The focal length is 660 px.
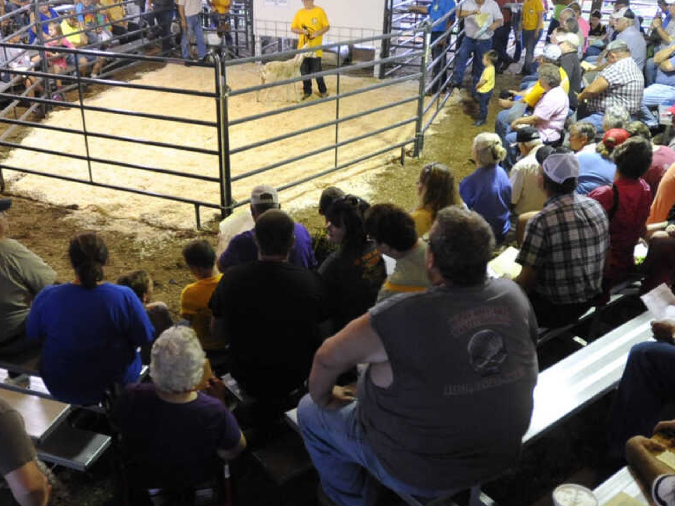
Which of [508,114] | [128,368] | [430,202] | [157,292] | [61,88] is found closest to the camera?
[128,368]

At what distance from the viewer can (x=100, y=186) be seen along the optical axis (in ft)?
21.5

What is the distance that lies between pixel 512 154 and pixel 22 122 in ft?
16.9

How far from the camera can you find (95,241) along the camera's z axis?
113 inches

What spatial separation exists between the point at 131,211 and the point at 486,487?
4.53 metres

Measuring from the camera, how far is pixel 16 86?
10399mm

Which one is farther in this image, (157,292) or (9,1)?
(9,1)

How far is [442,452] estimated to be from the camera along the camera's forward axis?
7.54 ft

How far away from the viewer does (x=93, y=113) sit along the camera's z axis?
32.8 feet

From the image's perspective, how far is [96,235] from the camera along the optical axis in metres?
2.82

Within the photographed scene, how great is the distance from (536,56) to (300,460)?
872 centimetres

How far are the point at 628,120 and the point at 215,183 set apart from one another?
13.5 feet

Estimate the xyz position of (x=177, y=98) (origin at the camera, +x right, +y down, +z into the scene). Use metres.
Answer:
(-2.72, -2.59, 11.00)

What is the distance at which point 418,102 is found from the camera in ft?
27.9

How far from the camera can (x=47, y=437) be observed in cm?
281

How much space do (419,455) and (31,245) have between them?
464 centimetres

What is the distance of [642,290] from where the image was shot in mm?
4344

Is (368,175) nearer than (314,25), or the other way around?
(368,175)

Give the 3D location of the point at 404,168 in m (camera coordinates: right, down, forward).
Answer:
(0.76, -1.00, 7.90)

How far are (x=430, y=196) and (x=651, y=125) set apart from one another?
4.31 m

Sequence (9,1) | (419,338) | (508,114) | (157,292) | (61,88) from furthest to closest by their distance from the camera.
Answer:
1. (9,1)
2. (61,88)
3. (508,114)
4. (157,292)
5. (419,338)

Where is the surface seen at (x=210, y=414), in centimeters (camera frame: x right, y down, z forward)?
(-50, 64, 257)
